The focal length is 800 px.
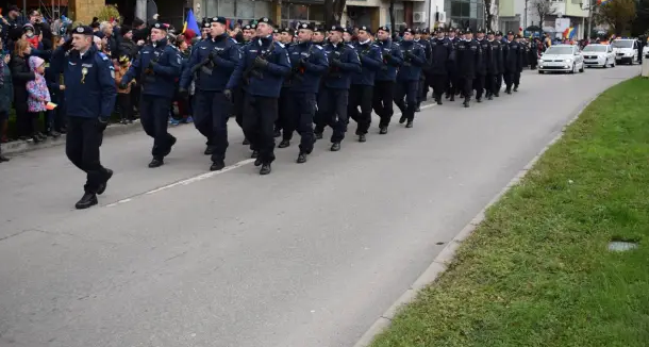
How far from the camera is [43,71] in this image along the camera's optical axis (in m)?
12.9

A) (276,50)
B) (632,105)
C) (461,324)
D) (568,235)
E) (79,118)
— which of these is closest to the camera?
(461,324)

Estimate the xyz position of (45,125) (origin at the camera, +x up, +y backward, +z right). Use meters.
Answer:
(0.83, -13.74, -4.79)

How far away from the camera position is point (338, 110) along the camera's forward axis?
12.9 metres

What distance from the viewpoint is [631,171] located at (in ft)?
33.4

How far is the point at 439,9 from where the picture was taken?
51.9 metres

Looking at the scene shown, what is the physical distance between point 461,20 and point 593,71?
21272 millimetres

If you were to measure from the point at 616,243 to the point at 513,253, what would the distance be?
103 centimetres

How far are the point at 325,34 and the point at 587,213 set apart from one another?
23.0 ft

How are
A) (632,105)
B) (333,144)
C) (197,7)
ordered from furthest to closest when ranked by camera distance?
(197,7) → (632,105) → (333,144)

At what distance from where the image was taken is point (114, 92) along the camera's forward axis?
8.69m

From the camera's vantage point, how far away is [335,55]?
504 inches

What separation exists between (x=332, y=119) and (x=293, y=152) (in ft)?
2.96

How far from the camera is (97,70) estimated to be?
8.71 m

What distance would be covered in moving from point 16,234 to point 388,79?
331 inches

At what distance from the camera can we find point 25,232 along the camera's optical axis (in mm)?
7667

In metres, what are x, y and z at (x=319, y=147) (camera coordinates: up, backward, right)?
(0.43, -13.32, -0.08)

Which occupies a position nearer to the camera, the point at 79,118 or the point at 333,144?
the point at 79,118

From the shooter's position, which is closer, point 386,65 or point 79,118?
point 79,118

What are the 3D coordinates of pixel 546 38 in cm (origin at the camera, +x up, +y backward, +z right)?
(864, -5166, 1424)

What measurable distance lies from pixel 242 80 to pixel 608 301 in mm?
6550

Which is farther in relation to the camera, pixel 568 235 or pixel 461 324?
pixel 568 235

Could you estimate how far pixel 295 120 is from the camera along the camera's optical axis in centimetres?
1248
